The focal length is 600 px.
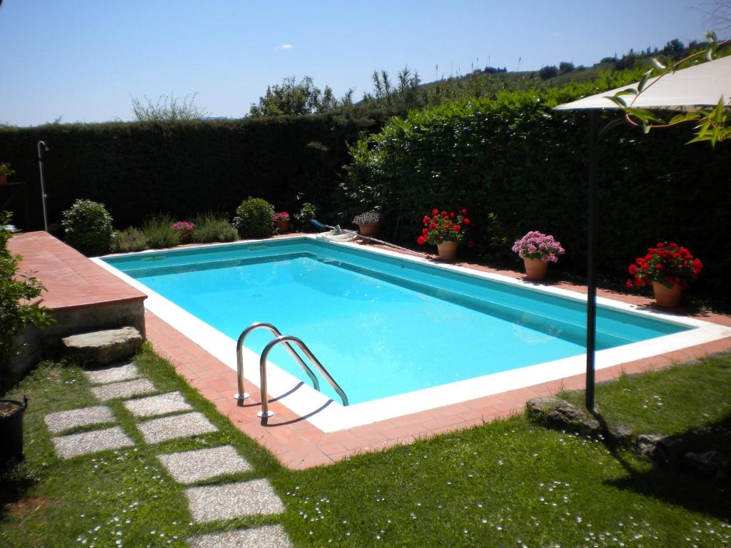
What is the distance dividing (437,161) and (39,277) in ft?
26.5

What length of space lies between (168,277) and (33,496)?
9924 mm

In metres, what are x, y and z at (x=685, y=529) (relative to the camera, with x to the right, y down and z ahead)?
(1.60, 1.27, 2.99)

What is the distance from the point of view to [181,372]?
18.9 feet

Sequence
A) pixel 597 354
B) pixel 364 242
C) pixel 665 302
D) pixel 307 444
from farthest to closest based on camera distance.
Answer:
pixel 364 242 > pixel 665 302 > pixel 597 354 > pixel 307 444

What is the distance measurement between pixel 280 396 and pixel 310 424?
2.26ft

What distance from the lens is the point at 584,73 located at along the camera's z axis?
21.1m

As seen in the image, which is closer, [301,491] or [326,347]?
[301,491]

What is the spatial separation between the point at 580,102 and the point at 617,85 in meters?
5.18

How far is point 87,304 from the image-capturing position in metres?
6.17

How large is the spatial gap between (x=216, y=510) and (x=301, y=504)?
458 mm

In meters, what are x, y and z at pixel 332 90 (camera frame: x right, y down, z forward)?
(-1.65, -9.08, 29.69)

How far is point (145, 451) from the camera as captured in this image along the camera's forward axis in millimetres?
3973

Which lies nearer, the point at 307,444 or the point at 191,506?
the point at 191,506

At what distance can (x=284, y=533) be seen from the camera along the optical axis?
3041mm

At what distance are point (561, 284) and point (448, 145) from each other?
4.33 m

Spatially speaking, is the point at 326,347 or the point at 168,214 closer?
the point at 326,347

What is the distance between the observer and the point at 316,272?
13141mm

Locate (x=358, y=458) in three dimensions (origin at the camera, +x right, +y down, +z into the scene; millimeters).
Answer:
(-44, 1198, 3889)

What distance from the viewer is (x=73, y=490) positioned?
345cm

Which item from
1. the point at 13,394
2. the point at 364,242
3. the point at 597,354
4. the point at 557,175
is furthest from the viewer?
the point at 364,242

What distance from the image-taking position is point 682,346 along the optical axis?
20.8 feet

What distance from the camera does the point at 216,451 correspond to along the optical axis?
3986 mm
